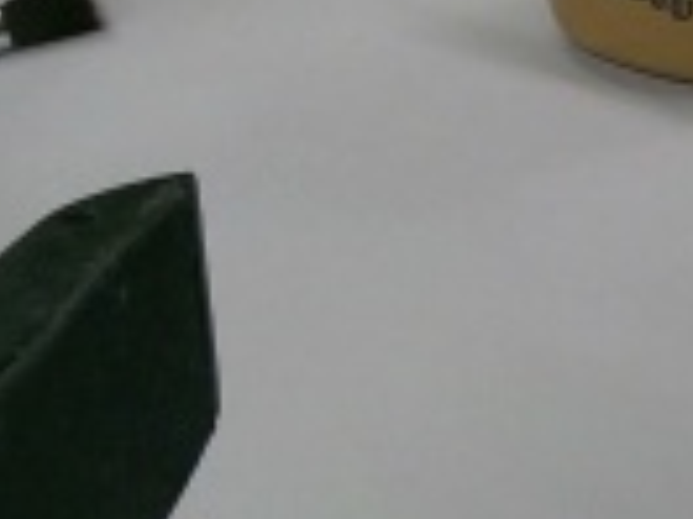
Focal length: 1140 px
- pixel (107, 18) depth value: 0.392 m.
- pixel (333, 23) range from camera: 0.364 m.
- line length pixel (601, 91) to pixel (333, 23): 0.095 m.
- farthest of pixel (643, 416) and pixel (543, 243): Pixel (543, 243).
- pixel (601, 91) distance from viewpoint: 0.312 m.
